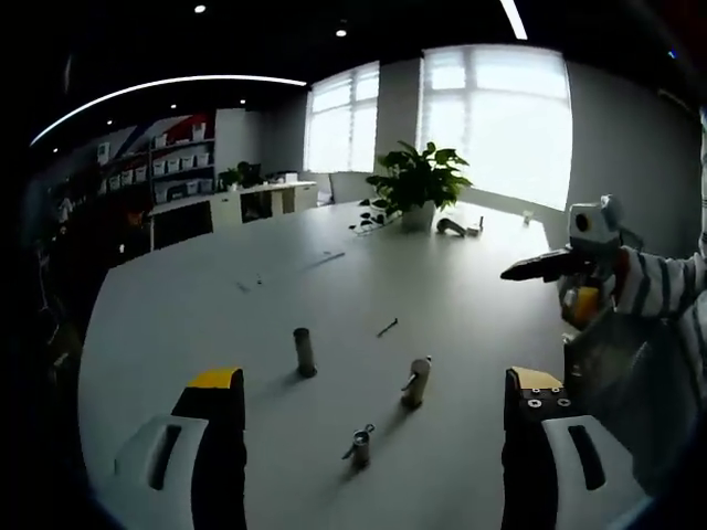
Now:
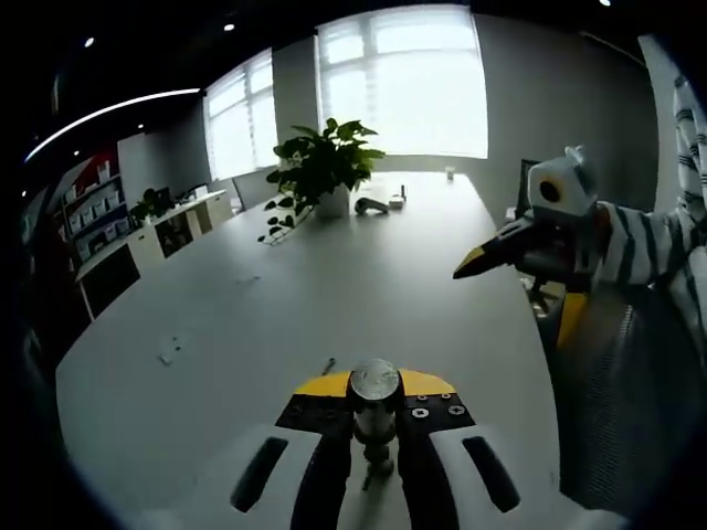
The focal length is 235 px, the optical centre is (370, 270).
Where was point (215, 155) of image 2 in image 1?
[311, 148]
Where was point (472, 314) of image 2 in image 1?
[513, 327]
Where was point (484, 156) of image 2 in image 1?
[561, 208]
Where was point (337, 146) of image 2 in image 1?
[432, 167]
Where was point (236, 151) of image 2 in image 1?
[333, 150]
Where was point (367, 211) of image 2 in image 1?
[446, 230]
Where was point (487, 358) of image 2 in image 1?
[516, 361]
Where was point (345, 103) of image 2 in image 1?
[442, 129]
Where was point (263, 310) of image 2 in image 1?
[342, 279]
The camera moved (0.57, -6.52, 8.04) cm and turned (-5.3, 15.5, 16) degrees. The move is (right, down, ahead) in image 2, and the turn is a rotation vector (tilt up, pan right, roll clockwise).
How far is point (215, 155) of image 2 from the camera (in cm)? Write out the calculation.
In image 1: (311, 148)
Lens distortion: too large to triangulate
Estimated depth ~ 299.5 cm
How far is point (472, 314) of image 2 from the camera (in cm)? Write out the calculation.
In image 1: (513, 327)
Lens distortion: too large to triangulate
Estimated depth ~ 35.8 cm
